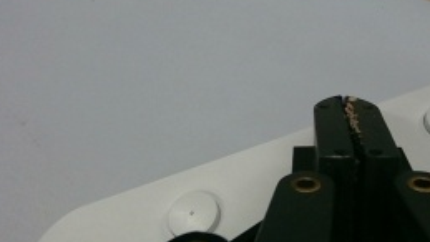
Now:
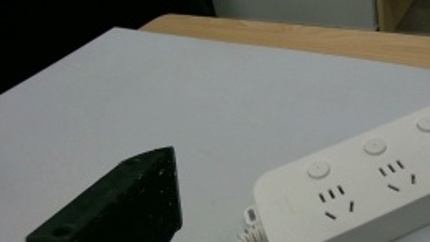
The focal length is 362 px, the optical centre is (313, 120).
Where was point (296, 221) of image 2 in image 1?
out of view
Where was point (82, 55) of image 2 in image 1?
out of view
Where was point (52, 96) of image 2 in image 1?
out of view
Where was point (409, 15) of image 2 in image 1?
out of view
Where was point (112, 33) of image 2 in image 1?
out of view
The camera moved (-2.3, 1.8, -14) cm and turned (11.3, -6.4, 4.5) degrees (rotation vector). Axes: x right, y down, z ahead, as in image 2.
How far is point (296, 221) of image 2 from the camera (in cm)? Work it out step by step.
Same point in image 1: out of view, so can't triangulate
Depth ≈ 20.7 cm
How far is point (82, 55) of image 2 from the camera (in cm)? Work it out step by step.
Same point in image 1: out of view, so can't triangulate
Depth ≈ 48.6 cm
